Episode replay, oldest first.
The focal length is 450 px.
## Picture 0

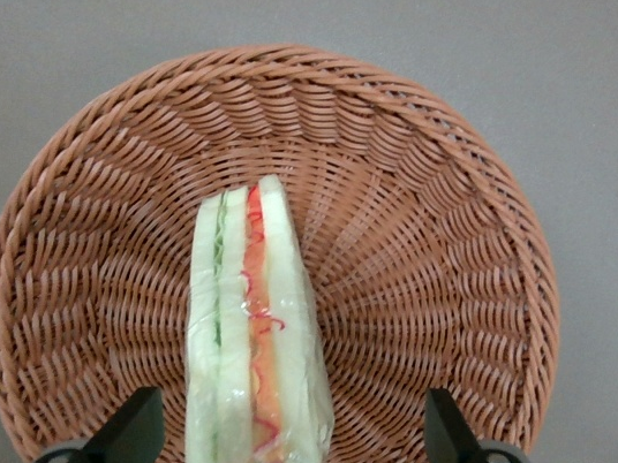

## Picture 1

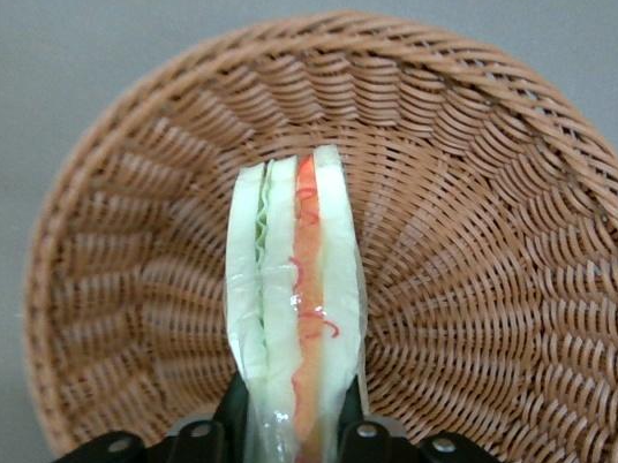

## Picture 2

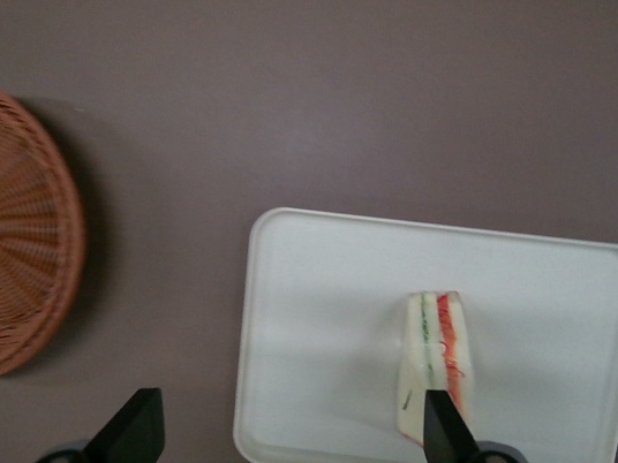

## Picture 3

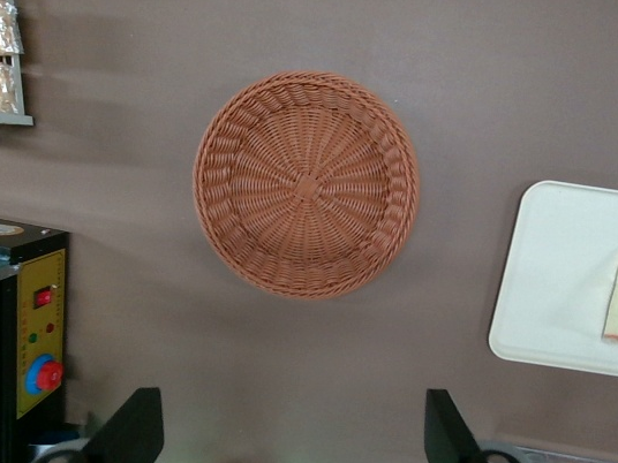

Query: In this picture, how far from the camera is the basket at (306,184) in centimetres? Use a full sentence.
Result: The basket at (306,184) sits 62.2 cm from the camera.
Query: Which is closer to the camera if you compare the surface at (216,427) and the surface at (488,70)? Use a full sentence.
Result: Of the surface at (488,70) and the surface at (216,427), the one nearer the lens is the surface at (488,70).
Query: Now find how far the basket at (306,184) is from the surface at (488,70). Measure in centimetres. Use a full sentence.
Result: Going straight from the surface at (488,70) to the basket at (306,184) covers 28.2 cm.
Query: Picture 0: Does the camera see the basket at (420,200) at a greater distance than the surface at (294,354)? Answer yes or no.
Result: Yes
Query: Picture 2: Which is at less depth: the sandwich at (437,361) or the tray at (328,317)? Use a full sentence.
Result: Comparing how far the sandwich at (437,361) and the tray at (328,317) are from the camera, the nearer is the sandwich.
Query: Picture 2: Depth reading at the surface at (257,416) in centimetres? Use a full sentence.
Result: From where the picture was taken, the surface at (257,416) is about 45.5 cm away.
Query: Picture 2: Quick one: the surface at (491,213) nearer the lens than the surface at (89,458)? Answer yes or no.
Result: No
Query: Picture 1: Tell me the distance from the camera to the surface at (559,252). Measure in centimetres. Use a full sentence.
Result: The depth of the surface at (559,252) is 20.7 cm.
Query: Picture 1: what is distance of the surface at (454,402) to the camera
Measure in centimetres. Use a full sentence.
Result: The surface at (454,402) sits 23.8 cm from the camera.
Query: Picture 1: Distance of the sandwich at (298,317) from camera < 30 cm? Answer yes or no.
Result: Yes
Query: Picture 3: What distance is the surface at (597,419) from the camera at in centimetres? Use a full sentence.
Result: The surface at (597,419) is at a depth of 64.8 cm.
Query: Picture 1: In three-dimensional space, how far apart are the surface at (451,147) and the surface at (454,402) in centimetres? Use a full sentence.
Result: Taking depth into account, the surface at (451,147) and the surface at (454,402) are 13.7 cm apart.
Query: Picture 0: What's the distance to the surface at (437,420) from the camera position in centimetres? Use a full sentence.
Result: As far as I can tell, the surface at (437,420) is 12.4 cm from the camera.
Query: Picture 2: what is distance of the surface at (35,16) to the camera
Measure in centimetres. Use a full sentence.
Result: Along the camera's viewing axis, the surface at (35,16) is 46.1 cm out.
